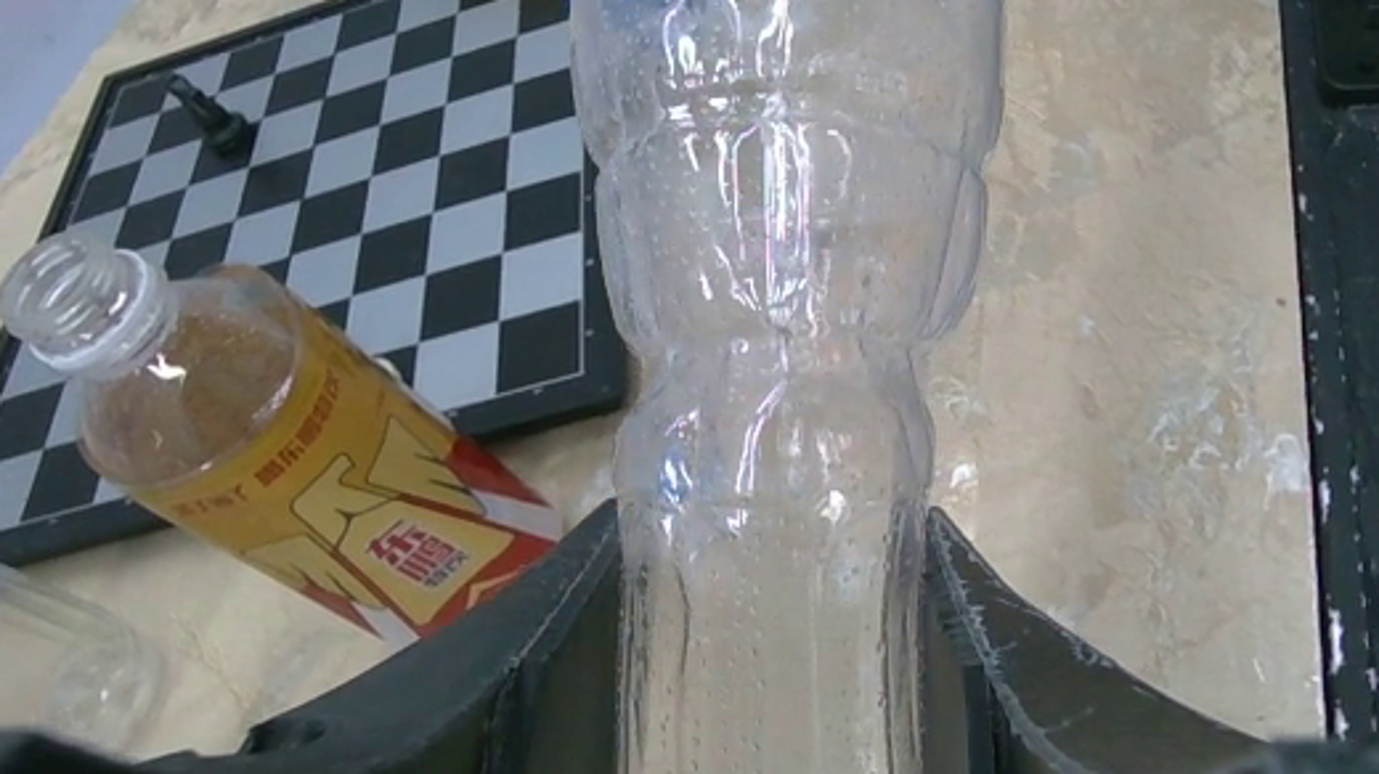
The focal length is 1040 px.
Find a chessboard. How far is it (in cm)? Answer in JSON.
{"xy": [409, 184], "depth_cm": 46.7}
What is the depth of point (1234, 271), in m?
0.361
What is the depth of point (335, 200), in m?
0.474
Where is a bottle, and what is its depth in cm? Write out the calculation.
Location: (239, 417)
Endpoints: (183, 526), (340, 335)
Span in the image = sqrt((340 - 183)**2 + (526 - 335)**2) = 247 px
Actual span ~ 6.0 cm
Distance from the camera = focal length * actual span / span in the image = 1040 * 6.0 / 247 = 25.3 cm
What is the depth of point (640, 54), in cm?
11.3
